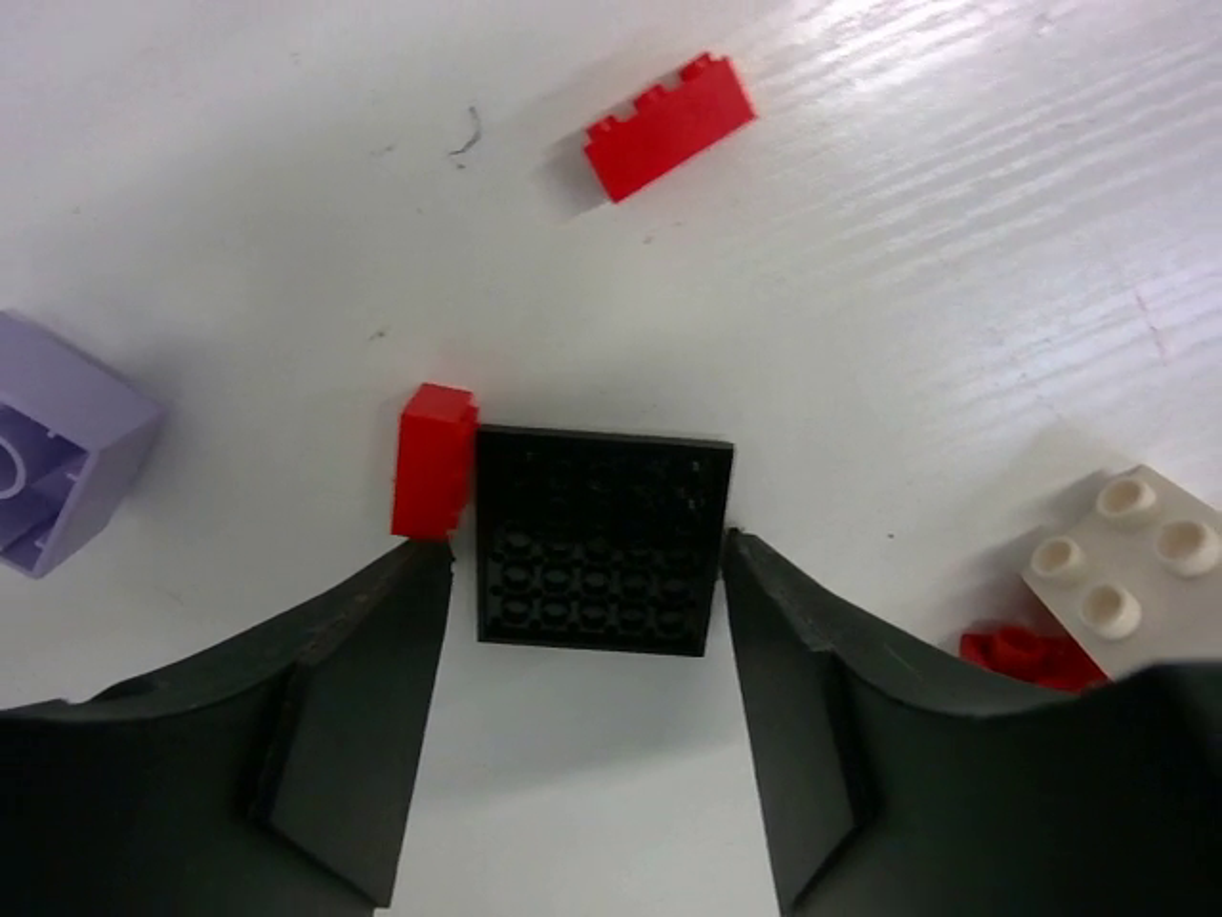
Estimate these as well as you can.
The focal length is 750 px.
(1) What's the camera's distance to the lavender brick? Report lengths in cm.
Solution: Around 12.4 cm.
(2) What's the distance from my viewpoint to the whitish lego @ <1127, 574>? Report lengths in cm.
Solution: Around 13.1 cm.
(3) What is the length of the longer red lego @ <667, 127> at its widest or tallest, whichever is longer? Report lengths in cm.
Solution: Around 2.4 cm.
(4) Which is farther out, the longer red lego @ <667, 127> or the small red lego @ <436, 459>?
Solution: The small red lego.
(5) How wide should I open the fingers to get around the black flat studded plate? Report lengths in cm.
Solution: Around 4.8 cm.
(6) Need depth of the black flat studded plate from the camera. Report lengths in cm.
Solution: Around 14.7 cm.
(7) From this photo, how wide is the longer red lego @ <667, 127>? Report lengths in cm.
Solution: Around 1.1 cm.
